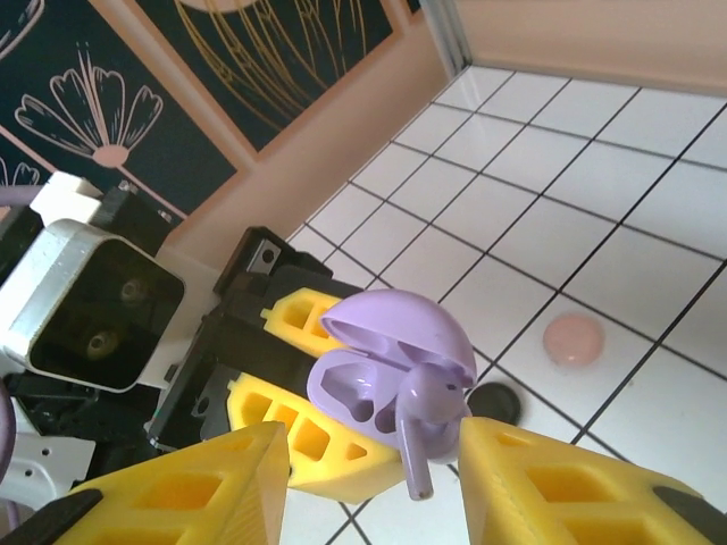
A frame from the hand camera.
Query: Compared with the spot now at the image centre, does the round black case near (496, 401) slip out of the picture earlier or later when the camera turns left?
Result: earlier
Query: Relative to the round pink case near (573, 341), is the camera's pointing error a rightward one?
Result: no
